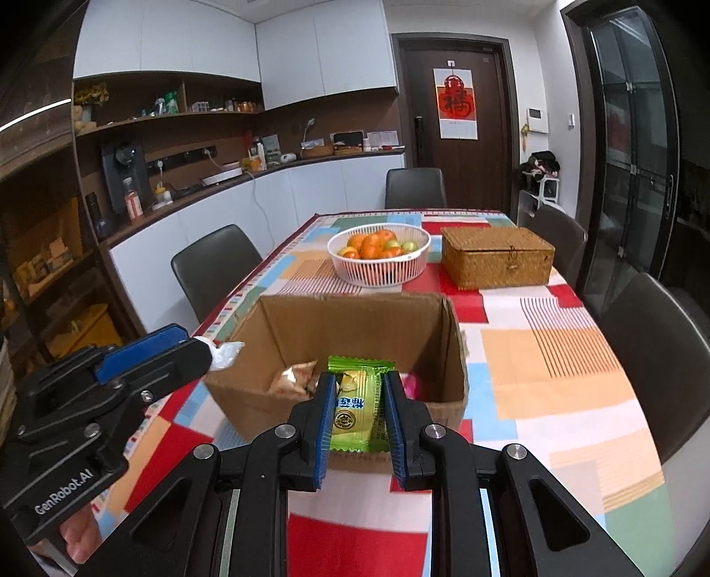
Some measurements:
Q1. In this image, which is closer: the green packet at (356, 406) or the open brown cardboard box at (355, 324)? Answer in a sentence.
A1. The green packet is in front.

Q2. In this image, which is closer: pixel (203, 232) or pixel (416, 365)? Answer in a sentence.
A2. Pixel (416, 365) is in front.

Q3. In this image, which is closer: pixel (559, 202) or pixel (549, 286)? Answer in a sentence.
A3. Pixel (549, 286) is in front.

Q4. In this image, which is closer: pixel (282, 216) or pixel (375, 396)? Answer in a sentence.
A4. Pixel (375, 396) is in front.

